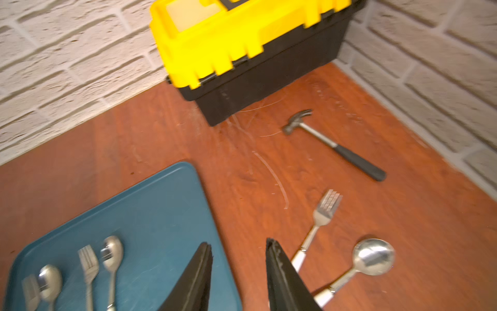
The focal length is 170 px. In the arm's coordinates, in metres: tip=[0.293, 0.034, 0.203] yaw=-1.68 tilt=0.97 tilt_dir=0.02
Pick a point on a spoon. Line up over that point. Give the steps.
Spoon: at (373, 254)
Going straight down, the gripper lands at: (264, 253)
Gap right in the picture ≈ 0.151 m
Gap up in the picture ≈ -0.001 m
Picture right, in the arm's axes = (cos(yaw), sin(yaw)) = (cos(-1.68), sin(-1.68)) = (-0.109, -0.994)
Picture up, in the arm's axes = (-sin(yaw), cos(yaw)) = (0.994, -0.109)
Move = gap right × picture right + gap up × picture up = 0.151 × (-0.109, -0.994) + (-0.001) × (0.994, -0.109) = (-0.017, -0.150) m
Goal = tip + move = (0.293, 0.034) + (-0.017, -0.150) = (0.276, -0.116) m
Distance to move = √((-0.017)² + (-0.150)²) = 0.151 m
Lined up before the move (within 0.02 m)? 0.151 ≥ 0.02, so no
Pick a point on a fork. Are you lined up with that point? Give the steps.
Fork: at (323, 213)
Going straight down, the gripper lands at: (264, 253)
Gap right in the picture ≈ 0.096 m
Gap up in the picture ≈ 0.052 m
Picture right, in the arm's axes = (cos(yaw), sin(yaw)) = (cos(-1.68), sin(-1.68)) = (-0.109, -0.994)
Picture up, in the arm's axes = (-sin(yaw), cos(yaw)) = (0.994, -0.109)
Move = gap right × picture right + gap up × picture up = 0.096 × (-0.109, -0.994) + 0.052 × (0.994, -0.109) = (0.041, -0.101) m
Goal = tip + move = (0.293, 0.034) + (0.041, -0.101) = (0.334, -0.067) m
Distance to move = √(0.041² + (-0.101)²) = 0.109 m
Lined up (within 0.02 m)? 0.109 ≥ 0.02, so no
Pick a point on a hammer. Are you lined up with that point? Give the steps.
Hammer: at (373, 171)
Going straight down, the gripper lands at: (264, 253)
Gap right in the picture ≈ 0.180 m
Gap up in the picture ≈ 0.108 m
Picture right, in the arm's axes = (cos(yaw), sin(yaw)) = (cos(-1.68), sin(-1.68)) = (-0.109, -0.994)
Picture up, in the arm's axes = (-sin(yaw), cos(yaw)) = (0.994, -0.109)
Move = gap right × picture right + gap up × picture up = 0.180 × (-0.109, -0.994) + 0.108 × (0.994, -0.109) = (0.088, -0.191) m
Goal = tip + move = (0.293, 0.034) + (0.088, -0.191) = (0.381, -0.157) m
Distance to move = √(0.088² + (-0.191)²) = 0.210 m
Lined up (within 0.02 m)? 0.210 ≥ 0.02, so no
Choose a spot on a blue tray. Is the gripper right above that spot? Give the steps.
Blue tray: at (158, 216)
Going straight down, the gripper lands at: (264, 253)
Gap right in the picture ≈ -0.194 m
Gap up in the picture ≈ 0.055 m
Picture right, in the arm's axes = (cos(yaw), sin(yaw)) = (cos(-1.68), sin(-1.68)) = (-0.109, -0.994)
Picture up, in the arm's axes = (-sin(yaw), cos(yaw)) = (0.994, -0.109)
Move = gap right × picture right + gap up × picture up = -0.194 × (-0.109, -0.994) + 0.055 × (0.994, -0.109) = (0.076, 0.187) m
Goal = tip + move = (0.293, 0.034) + (0.076, 0.187) = (0.369, 0.221) m
Distance to move = √(0.076² + 0.187²) = 0.202 m
Lined up (within 0.02 m)? 0.202 ≥ 0.02, so no
